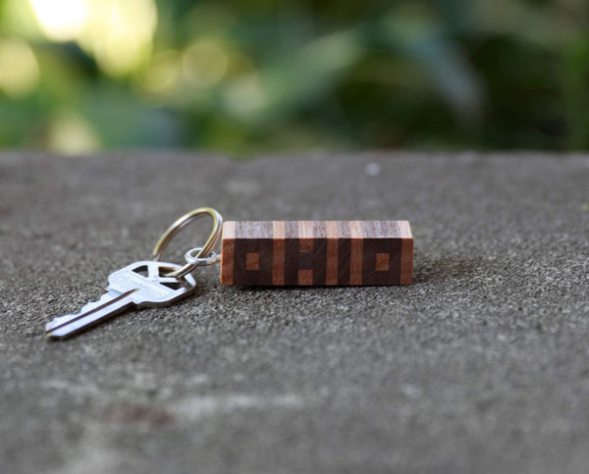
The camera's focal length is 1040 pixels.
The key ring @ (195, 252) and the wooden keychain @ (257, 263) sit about 3.2 cm from each other.
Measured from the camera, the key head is 32.7 cm away.
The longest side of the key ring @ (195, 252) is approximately 2.6 cm.
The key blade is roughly 0.7 cm across.
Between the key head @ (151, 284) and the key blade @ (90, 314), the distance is 2.4 cm.
